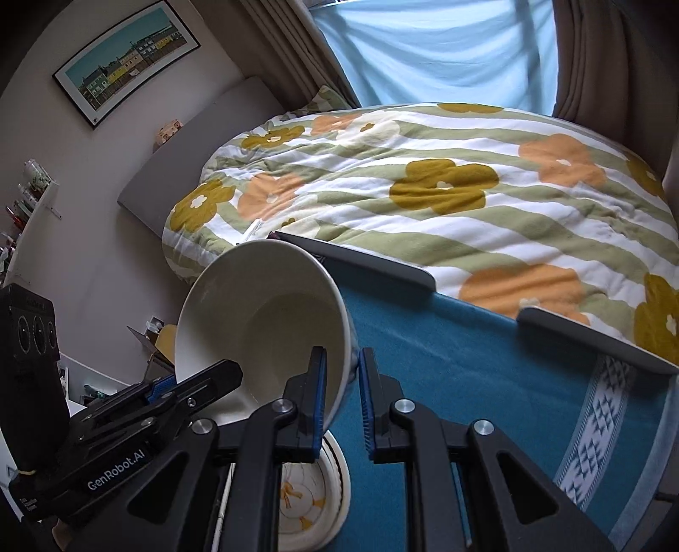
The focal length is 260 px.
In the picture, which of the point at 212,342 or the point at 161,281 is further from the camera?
the point at 161,281

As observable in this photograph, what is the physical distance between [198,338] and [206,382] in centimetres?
2.9

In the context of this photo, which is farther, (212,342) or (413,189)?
(413,189)

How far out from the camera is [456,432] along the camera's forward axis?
0.067m

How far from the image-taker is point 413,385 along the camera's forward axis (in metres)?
0.250

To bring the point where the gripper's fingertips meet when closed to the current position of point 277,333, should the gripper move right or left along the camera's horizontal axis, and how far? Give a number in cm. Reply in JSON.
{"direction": "left", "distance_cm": 3.9}

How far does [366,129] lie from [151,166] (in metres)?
0.982

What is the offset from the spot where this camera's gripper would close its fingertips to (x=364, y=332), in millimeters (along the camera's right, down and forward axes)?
(29, 13, 172)

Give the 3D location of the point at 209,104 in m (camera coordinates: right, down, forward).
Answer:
(-0.720, -1.030, 1.047)

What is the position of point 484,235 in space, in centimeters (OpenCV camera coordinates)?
(29.7, -11.1, 46.7)

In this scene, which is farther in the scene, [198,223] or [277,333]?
[198,223]

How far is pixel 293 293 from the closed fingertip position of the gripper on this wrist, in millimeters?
51

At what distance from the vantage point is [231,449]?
6.0 centimetres

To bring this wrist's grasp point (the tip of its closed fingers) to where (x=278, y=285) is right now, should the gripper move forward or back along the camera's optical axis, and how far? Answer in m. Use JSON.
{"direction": "forward", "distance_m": 0.022}

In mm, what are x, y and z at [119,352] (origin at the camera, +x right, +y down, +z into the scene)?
(-1183, 337, 1004)

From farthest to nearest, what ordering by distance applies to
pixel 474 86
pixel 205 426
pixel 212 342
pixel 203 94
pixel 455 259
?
pixel 203 94 → pixel 474 86 → pixel 455 259 → pixel 212 342 → pixel 205 426

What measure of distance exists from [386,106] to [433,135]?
0.332 m

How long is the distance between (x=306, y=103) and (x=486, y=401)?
5.479 feet

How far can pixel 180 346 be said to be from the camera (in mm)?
131

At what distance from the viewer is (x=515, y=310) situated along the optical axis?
0.389 metres

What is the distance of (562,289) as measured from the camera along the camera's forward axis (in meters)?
0.361

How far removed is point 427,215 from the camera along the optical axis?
0.566 metres

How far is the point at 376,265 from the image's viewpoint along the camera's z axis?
32.4 centimetres

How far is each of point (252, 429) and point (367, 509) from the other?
23.4cm

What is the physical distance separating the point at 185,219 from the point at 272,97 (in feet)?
3.193

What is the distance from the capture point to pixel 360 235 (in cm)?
60.9

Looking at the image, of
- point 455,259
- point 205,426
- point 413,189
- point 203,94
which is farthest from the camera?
point 203,94
